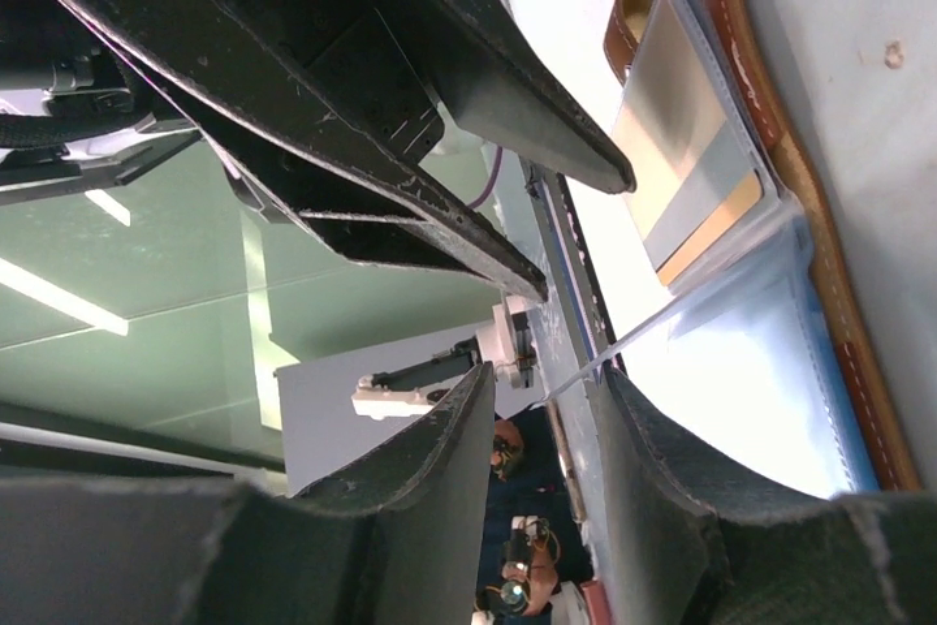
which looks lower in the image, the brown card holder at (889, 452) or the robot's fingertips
The brown card holder at (889, 452).
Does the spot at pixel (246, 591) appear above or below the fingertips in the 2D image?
Below.
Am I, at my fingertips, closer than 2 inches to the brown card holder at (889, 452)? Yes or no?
No.
